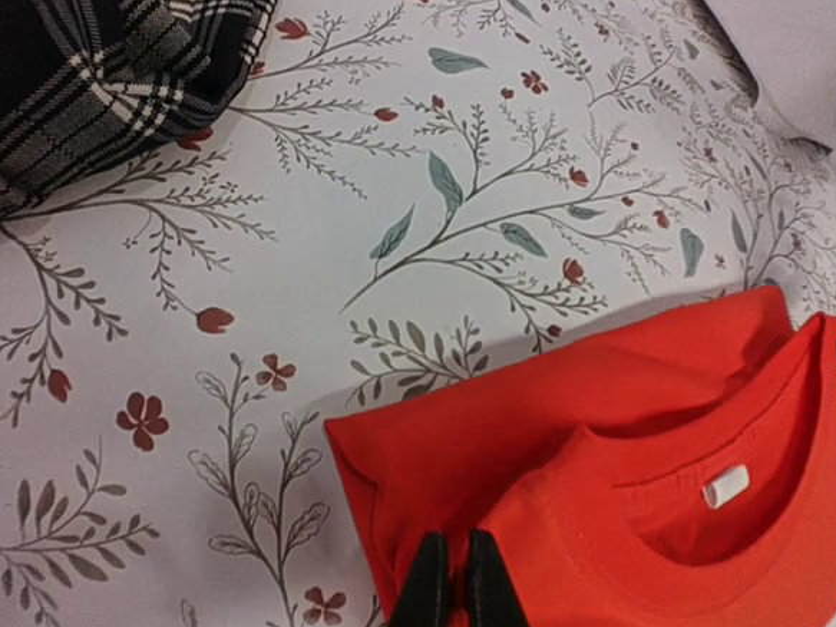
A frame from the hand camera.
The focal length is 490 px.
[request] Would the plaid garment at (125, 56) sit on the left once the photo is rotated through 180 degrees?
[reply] No.
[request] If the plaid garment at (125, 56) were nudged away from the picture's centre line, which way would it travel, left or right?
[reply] Left.
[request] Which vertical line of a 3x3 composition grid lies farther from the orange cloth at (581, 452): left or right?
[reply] Left.
